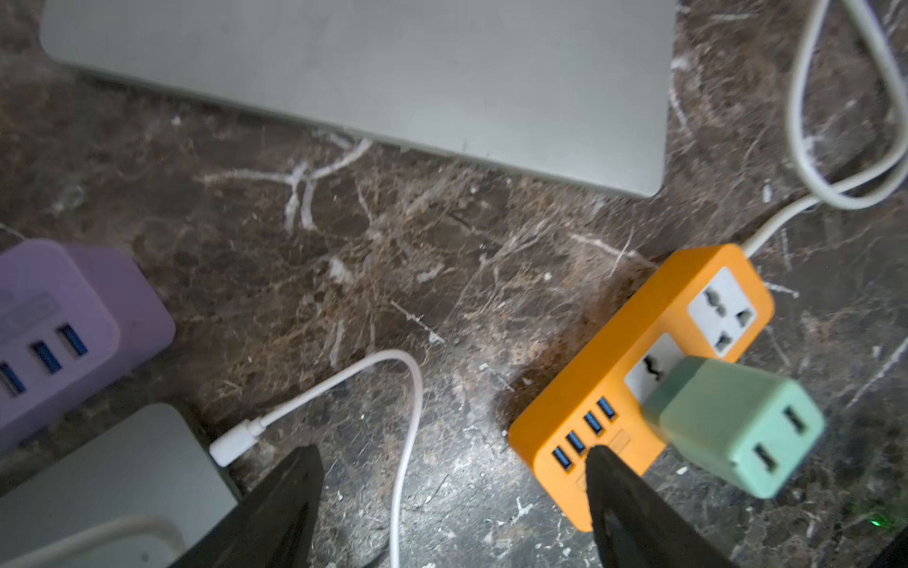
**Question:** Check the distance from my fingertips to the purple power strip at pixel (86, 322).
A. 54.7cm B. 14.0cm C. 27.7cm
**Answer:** B

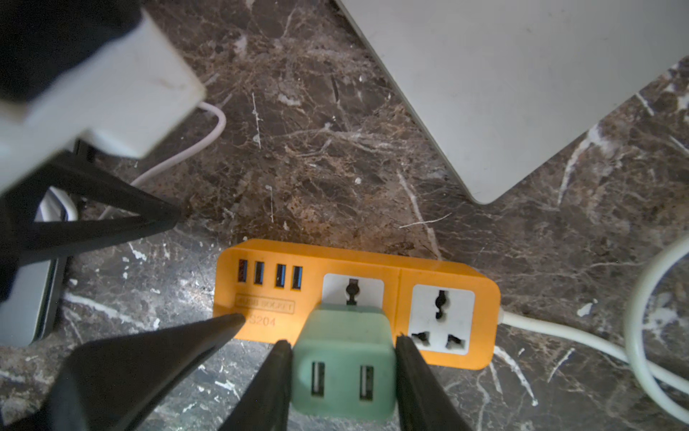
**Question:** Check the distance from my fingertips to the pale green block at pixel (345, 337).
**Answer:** 0.8cm.

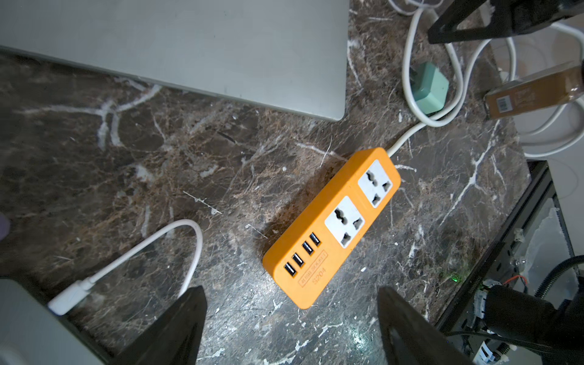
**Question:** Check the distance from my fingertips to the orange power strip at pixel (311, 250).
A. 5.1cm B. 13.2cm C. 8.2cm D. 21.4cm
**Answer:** C

